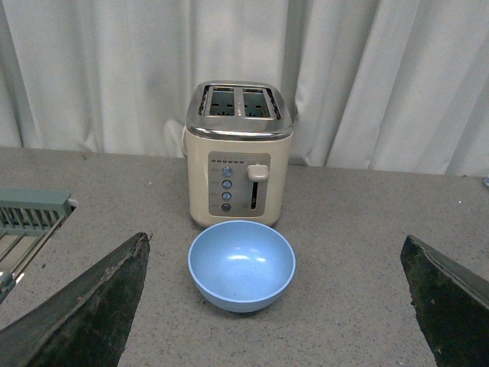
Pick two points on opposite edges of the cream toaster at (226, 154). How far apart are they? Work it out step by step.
Actual size ≈ 15.0 cm
Opposite edges: (184, 154), (288, 154)
Size in pixels = 288 − 184 = 104 px
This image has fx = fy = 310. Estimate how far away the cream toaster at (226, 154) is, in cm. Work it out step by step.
Distance from the camera = focal length × actual size ÷ size in pixels = 310 × 15.0 ÷ 104 = 44.7 cm
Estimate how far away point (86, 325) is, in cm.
6.7
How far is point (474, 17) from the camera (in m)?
0.533
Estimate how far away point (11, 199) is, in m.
0.544
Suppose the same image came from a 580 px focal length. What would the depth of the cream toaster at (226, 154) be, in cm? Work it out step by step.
Distance from the camera = focal length × actual size ÷ size in pixels = 580 × 15.0 ÷ 104 = 83.7 cm
